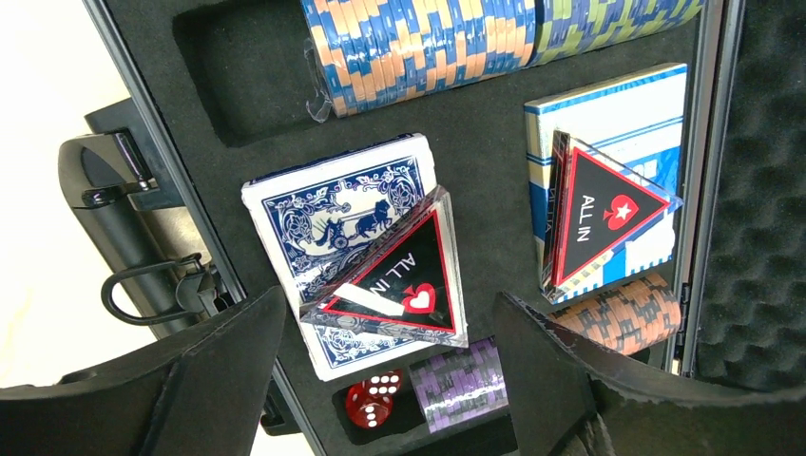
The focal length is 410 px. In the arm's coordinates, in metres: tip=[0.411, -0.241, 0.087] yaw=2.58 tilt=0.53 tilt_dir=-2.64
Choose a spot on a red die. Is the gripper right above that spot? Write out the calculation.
Red die: at (368, 408)
Where the gripper would land: (384, 288)
Offset right in the image ~ -0.005 m
Offset up in the image ~ -0.080 m
Image right, in the arm's axes = (cos(yaw), sin(yaw)) = (cos(2.58), sin(2.58)) = (-0.846, 0.533)
Image up, in the arm's axes = (-sin(yaw), cos(yaw)) = (-0.533, -0.846)
Move = offset right * image right + offset up * image up = -0.005 * (-0.846, 0.533) + (-0.080) * (-0.533, -0.846) = (0.047, 0.065) m
Target = tip + move = (0.411, -0.241) + (0.047, 0.065) = (0.458, -0.176) m
Length of the move = sqrt(0.047**2 + 0.065**2) = 0.080 m
Lined up (within 0.02 m)? 0.080 >= 0.02, so no
